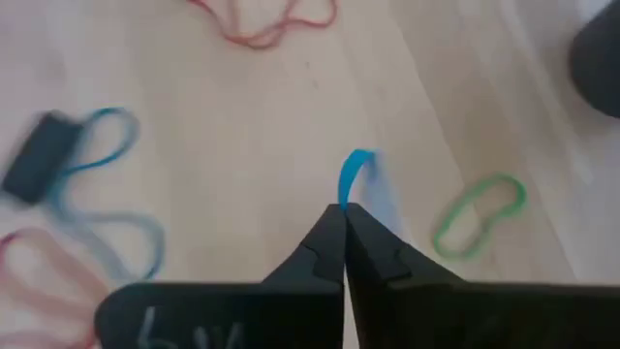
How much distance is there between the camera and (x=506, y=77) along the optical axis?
0.726 feet

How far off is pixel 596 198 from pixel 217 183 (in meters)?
0.25

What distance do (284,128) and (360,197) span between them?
0.216ft

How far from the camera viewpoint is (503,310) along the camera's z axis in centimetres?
3.4

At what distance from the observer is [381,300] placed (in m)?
0.06

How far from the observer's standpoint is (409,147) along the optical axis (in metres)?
0.21

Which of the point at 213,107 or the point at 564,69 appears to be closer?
the point at 213,107

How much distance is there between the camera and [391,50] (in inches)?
8.55

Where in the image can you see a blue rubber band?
[347,172]

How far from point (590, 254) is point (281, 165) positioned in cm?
21.3

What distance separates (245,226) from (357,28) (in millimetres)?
153

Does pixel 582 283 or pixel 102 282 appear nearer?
pixel 102 282

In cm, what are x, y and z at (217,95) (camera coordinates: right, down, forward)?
(-6.0, -5.1, 20.3)

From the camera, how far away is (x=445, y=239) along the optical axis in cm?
20.1

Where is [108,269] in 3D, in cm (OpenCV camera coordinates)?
(-11.8, 5.6, 18.3)

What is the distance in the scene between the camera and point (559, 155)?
0.22m

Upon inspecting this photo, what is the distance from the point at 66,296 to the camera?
0.587ft

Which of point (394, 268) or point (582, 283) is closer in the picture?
point (394, 268)
